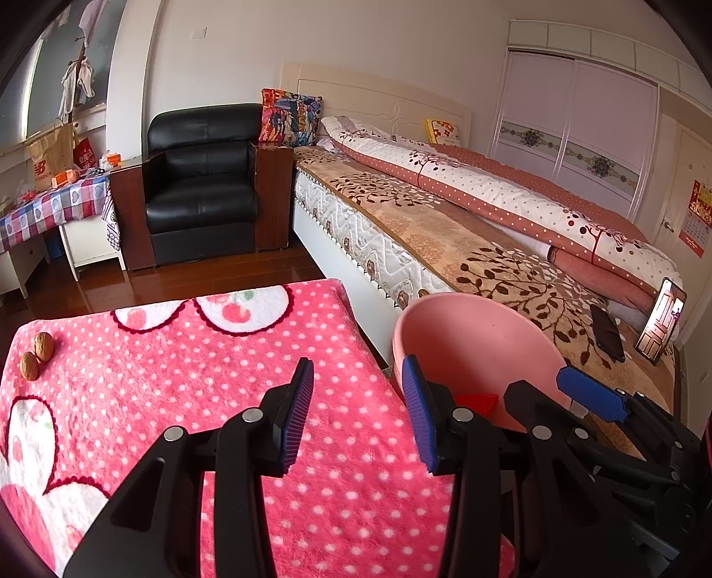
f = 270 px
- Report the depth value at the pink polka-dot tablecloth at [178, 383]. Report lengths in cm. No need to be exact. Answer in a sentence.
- The pink polka-dot tablecloth at [178, 383] has a depth from the camera of 21 cm.
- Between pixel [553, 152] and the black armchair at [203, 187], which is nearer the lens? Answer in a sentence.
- Looking at the black armchair at [203, 187] and pixel [553, 152], what sits nearer the lens is the black armchair at [203, 187].
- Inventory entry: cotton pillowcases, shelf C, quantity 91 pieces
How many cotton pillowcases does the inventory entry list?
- The entry lists 91 pieces of cotton pillowcases.
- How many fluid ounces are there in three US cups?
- There are 24 US fluid ounces in three US cups.
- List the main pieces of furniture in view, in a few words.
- Bed, armchair, wardrobe, small table
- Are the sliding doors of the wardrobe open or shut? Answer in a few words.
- They are shut.
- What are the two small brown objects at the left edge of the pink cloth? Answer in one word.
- Walnuts
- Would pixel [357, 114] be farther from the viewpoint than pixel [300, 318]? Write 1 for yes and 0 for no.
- 1
